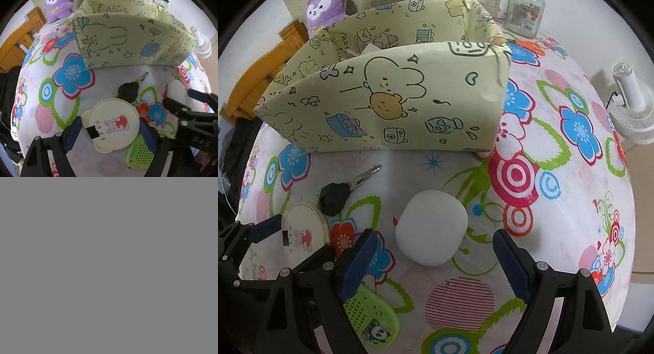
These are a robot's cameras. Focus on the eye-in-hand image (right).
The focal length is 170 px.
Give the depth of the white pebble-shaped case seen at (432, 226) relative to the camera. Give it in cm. Approx. 11.5 centimeters.
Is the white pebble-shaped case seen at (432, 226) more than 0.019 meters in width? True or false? True.
